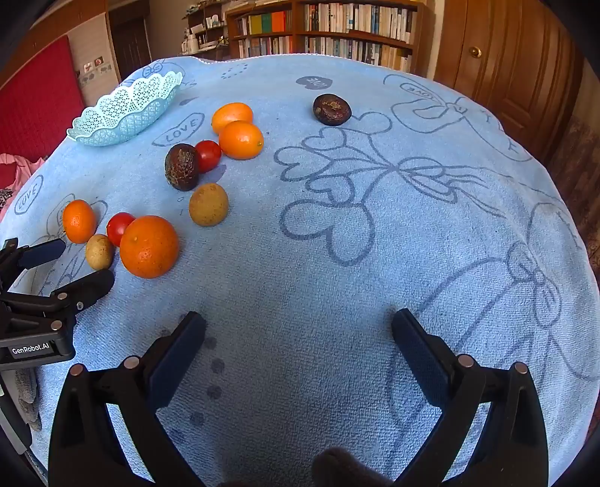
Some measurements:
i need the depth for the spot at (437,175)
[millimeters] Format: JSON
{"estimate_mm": 177}

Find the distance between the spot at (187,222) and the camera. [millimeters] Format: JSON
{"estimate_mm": 150}

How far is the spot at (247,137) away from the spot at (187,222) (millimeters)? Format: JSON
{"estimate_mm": 85}

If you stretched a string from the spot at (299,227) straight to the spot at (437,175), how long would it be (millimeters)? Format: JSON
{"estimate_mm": 142}

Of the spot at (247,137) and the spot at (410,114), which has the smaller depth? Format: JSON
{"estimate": "spot at (247,137)"}

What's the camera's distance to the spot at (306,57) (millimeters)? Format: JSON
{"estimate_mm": 378}

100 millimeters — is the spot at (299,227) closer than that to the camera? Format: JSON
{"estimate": false}

